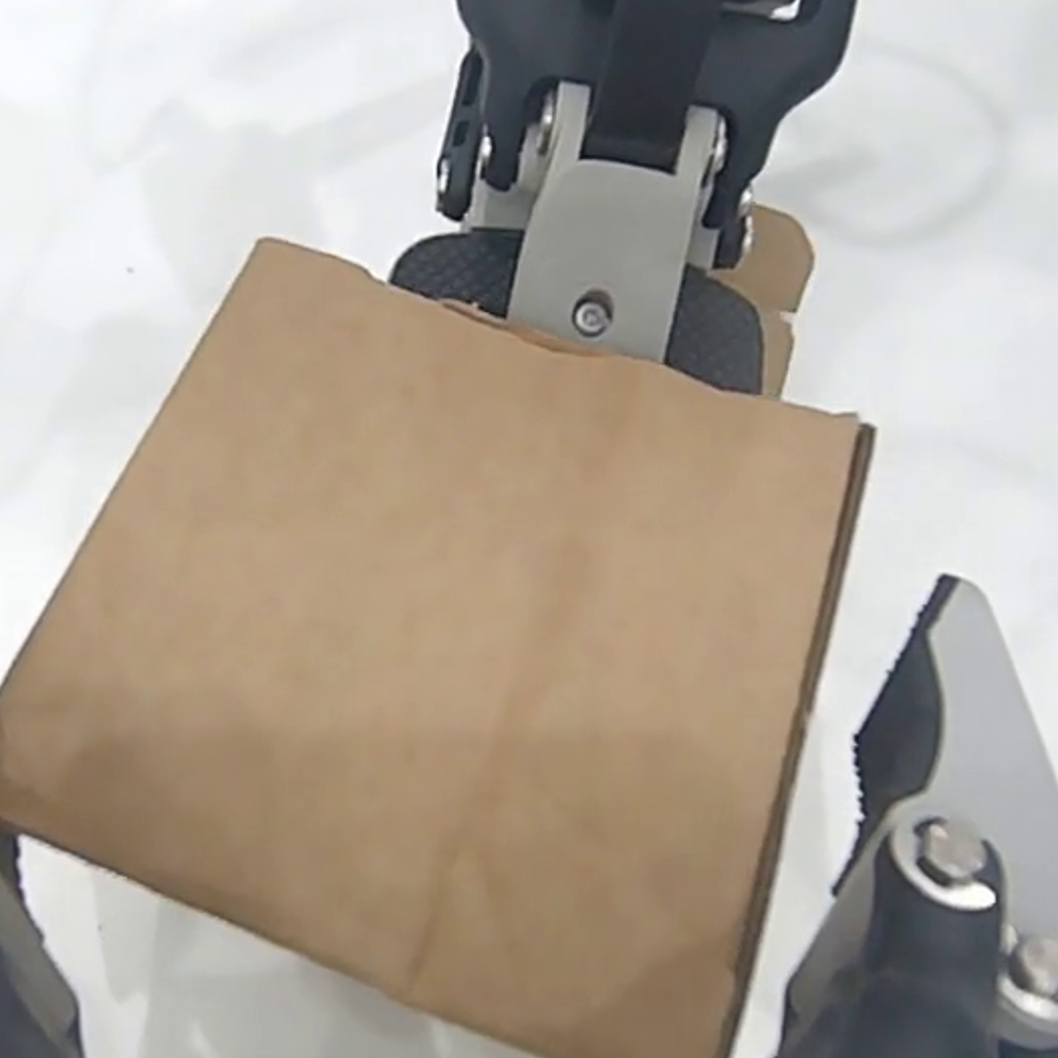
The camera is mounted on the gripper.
> Width of the cardboard sheet near 424,653 please.
79 millimetres.
> Tell me the distance from the camera to the cardboard sheet near 424,653.
102 millimetres.
